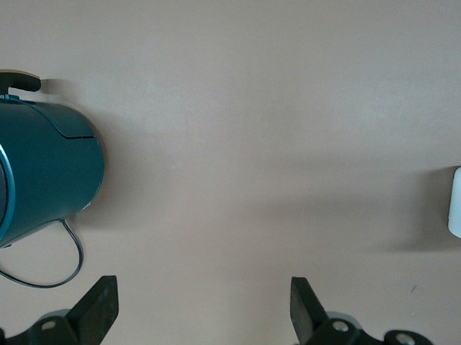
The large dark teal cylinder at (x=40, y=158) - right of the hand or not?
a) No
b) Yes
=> a
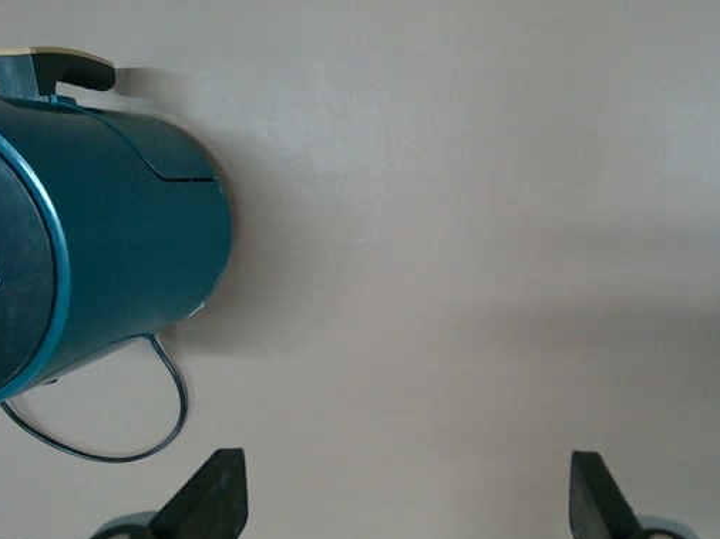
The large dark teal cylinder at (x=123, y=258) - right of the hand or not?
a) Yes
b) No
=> b
